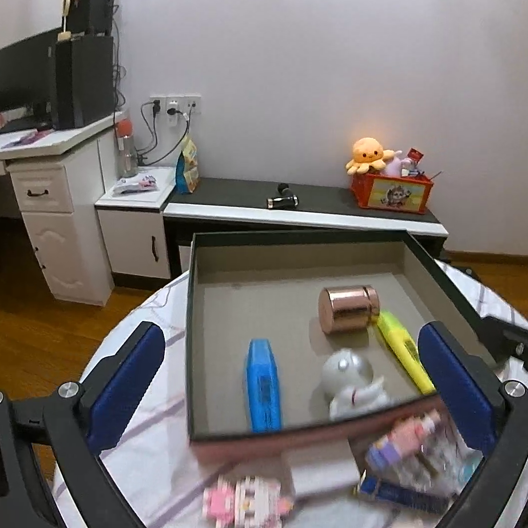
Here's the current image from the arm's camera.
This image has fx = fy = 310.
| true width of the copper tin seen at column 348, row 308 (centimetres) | 6 |
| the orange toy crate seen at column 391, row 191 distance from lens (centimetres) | 125 |
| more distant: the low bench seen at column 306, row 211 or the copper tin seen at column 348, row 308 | low bench |
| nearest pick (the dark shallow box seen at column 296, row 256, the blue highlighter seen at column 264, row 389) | blue highlighter |
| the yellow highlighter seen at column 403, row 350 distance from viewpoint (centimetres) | 27 |
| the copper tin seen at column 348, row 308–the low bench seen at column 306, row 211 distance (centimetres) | 93 |
